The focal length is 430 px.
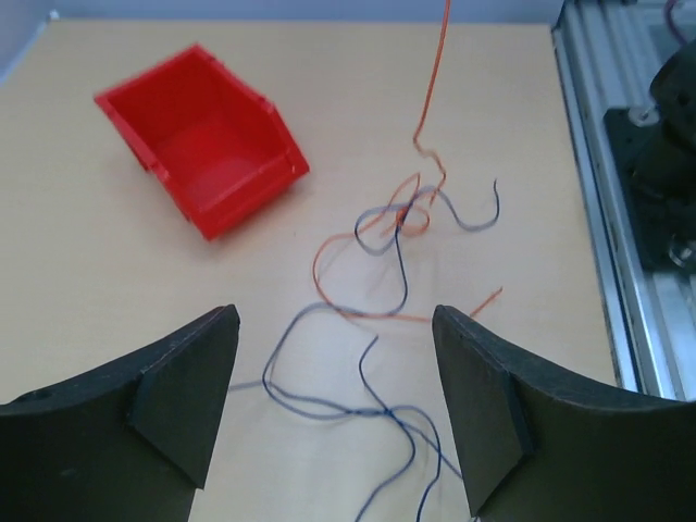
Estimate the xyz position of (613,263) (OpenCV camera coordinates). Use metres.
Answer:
(0.241, -0.003, 0.387)

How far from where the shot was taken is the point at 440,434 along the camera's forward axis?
315 millimetres

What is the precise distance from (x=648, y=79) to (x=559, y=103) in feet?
0.37

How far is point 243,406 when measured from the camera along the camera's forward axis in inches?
13.07

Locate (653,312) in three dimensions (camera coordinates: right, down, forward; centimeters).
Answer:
(25.4, 3.8, 35.4)

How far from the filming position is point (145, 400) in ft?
0.28

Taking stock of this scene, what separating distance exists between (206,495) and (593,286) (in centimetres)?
35.3

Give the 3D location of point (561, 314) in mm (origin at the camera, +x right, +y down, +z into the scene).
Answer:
(177, 40, 356)

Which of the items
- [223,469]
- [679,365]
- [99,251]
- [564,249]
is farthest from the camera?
[99,251]

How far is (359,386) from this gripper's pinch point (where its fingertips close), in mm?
202

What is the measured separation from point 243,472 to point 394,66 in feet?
1.54

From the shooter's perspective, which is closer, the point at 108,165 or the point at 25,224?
the point at 25,224

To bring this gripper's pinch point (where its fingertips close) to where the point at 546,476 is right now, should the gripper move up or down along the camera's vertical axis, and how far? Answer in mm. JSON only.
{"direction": "down", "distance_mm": 17}

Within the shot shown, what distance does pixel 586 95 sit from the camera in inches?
18.92

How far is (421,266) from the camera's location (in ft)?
1.26

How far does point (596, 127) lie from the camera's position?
0.45m

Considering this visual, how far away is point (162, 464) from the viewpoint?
0.303 feet

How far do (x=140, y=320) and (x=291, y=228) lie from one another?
15.8cm

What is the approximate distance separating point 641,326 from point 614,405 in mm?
350

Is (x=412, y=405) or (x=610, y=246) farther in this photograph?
(x=610, y=246)

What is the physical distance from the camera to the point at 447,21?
571 mm

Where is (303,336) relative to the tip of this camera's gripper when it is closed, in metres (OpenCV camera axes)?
(-0.034, 0.042, 0.208)

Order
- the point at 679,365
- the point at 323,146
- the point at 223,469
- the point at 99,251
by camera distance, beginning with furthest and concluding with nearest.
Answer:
the point at 323,146 > the point at 99,251 > the point at 679,365 > the point at 223,469

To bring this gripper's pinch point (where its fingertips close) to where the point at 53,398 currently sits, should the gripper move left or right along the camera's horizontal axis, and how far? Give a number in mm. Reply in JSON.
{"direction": "left", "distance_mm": 44}

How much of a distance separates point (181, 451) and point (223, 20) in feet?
2.16

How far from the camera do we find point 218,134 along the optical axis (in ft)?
1.57

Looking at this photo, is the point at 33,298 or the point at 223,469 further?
the point at 33,298
